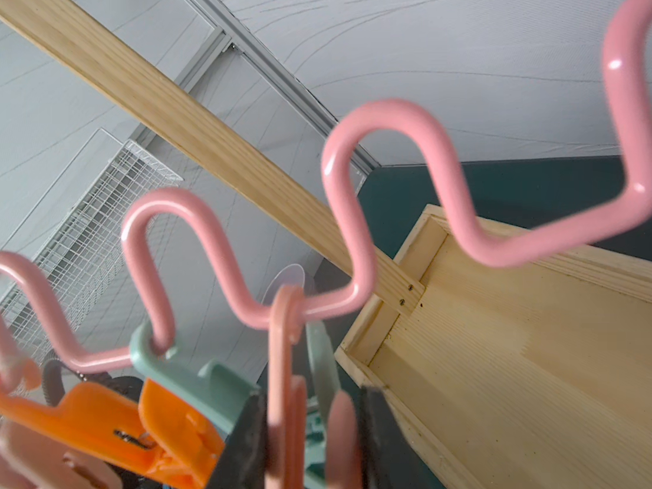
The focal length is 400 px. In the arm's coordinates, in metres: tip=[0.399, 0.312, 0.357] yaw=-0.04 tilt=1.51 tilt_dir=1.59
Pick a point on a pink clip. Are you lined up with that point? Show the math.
Pink clip: at (283, 429)
Where the gripper would land if lowered vertically: (310, 413)
Gap right in the picture ≈ 0.001 m
Gap up in the picture ≈ -0.008 m
Picture right, in the arm's axes = (cos(yaw), sin(yaw)) = (cos(-0.04), sin(-0.04)) = (0.999, -0.040)
Picture up, in the arm's axes = (-sin(yaw), cos(yaw)) = (0.040, 0.999)
Move = gap right × picture right + gap up × picture up = 0.001 × (0.999, -0.040) + (-0.008) × (0.040, 0.999) = (0.001, -0.008) m
Target = tip + move = (0.399, 0.312) + (0.001, -0.008) = (0.400, 0.304) m
Length of the move = √(0.001² + (-0.008)²) = 0.008 m
Lined up (within 0.02 m)? 0.008 < 0.02, so yes
